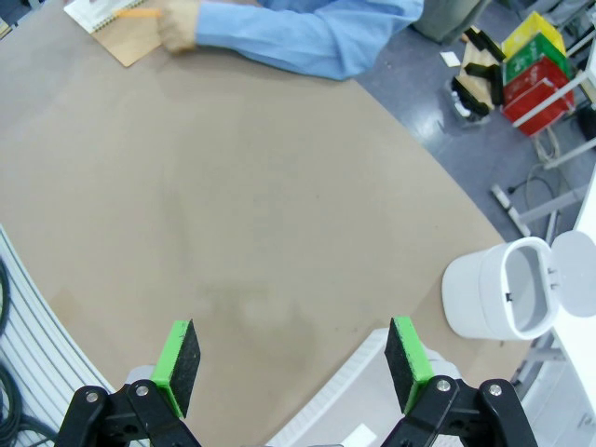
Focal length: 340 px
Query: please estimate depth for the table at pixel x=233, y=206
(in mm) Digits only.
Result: 453
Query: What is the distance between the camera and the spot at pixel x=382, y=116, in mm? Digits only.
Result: 535
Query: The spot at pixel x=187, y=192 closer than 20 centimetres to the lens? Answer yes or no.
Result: No
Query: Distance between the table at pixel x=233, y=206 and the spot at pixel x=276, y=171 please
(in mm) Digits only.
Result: 79
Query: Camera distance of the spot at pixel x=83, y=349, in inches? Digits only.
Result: 15
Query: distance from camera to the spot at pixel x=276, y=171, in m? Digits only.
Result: 0.48
